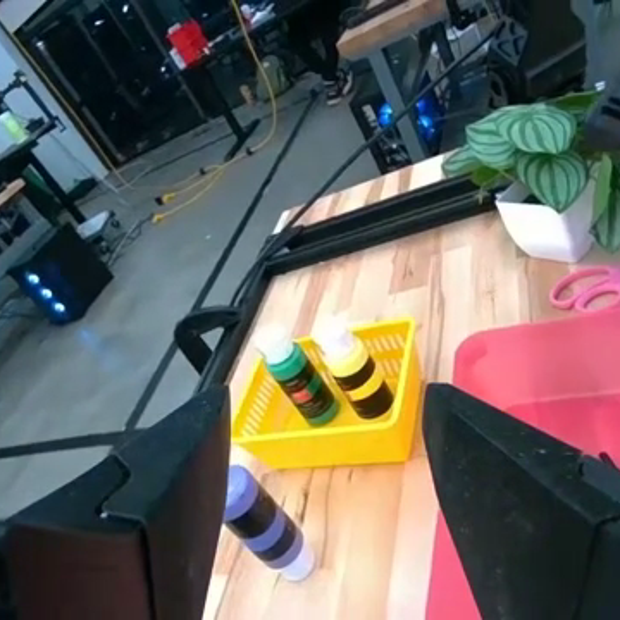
The axial distance from the jaws to the pink scissors at (596,283) is 34 cm.
Measured sideways from the fingers, the position of the pink scissors at (596,283) is 24 cm to the right.
The off-center distance of the yellow paint bottle at (352,364) from the gripper centerline is 4 cm to the right.
